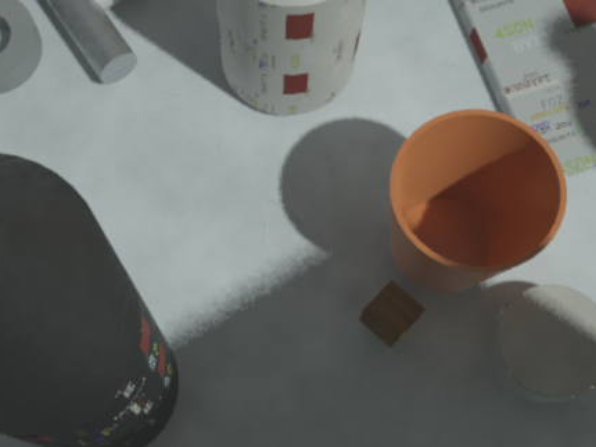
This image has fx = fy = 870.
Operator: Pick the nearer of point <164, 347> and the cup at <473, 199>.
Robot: Point <164, 347>
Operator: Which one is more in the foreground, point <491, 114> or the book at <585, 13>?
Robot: Point <491, 114>
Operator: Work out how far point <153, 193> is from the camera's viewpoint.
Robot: 0.53 meters
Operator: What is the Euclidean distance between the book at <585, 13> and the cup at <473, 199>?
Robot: 0.14 meters
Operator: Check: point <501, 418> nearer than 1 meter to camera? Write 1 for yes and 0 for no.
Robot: 1
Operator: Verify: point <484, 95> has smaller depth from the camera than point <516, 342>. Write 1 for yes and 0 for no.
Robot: 0
